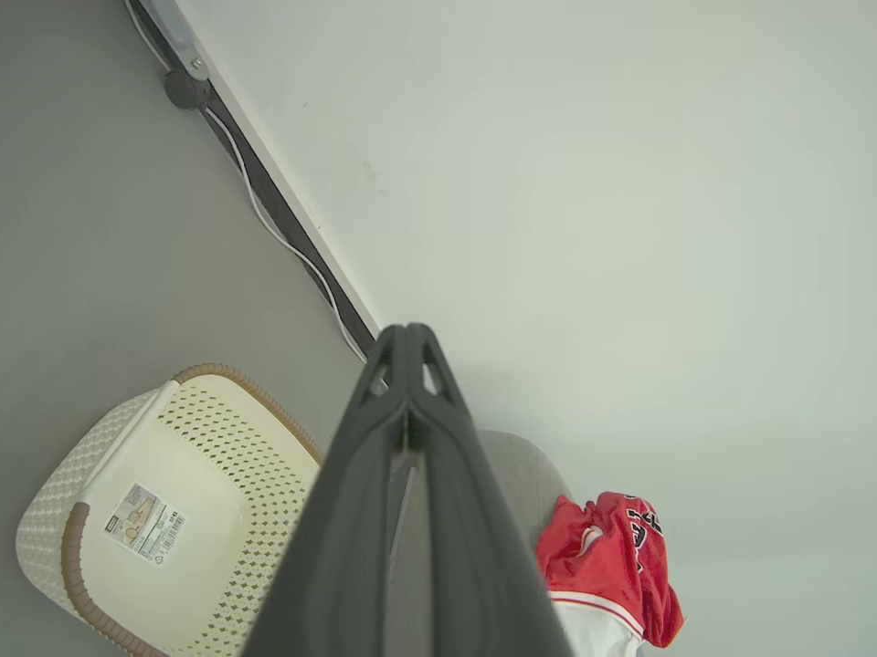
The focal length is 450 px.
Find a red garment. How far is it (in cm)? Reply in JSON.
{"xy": [603, 546], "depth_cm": 53.4}
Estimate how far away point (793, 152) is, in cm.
47.4
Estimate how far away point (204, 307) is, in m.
0.544
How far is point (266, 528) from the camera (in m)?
0.508
